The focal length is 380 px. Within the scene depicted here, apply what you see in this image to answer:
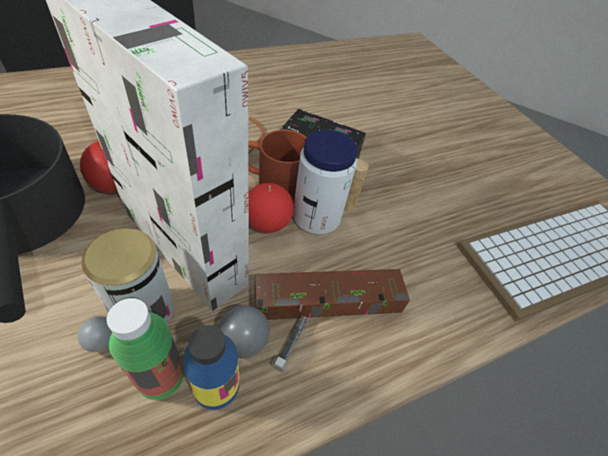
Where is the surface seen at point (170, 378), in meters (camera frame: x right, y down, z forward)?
(-0.131, 0.148, 0.373)

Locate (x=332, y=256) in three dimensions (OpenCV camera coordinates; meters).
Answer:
(0.040, 0.040, 0.535)

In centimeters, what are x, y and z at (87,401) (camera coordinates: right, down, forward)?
(-22.0, 17.6, 38.6)

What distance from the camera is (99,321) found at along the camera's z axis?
404 millimetres

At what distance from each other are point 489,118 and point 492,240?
0.37 meters

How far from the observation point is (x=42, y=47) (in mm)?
1573

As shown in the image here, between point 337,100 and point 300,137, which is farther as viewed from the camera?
point 337,100

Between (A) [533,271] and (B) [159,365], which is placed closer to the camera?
(B) [159,365]

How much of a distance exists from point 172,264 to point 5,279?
0.606 feet

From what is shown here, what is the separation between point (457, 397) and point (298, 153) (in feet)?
3.90

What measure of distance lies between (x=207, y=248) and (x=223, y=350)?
10.0cm

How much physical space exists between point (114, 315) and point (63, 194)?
270 mm

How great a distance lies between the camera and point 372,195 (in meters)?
0.62

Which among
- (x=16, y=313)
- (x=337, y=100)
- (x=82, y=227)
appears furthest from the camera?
(x=337, y=100)

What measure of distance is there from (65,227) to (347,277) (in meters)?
0.38

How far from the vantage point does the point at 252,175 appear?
2.037 ft

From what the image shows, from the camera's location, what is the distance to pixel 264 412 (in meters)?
0.40

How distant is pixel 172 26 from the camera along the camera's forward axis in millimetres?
287

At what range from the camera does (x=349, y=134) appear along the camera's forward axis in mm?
590

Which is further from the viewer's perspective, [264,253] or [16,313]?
[264,253]

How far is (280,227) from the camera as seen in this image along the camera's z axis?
52.3 cm

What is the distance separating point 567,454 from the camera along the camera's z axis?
1276 millimetres

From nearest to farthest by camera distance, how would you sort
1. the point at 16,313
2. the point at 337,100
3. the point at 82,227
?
the point at 16,313, the point at 82,227, the point at 337,100
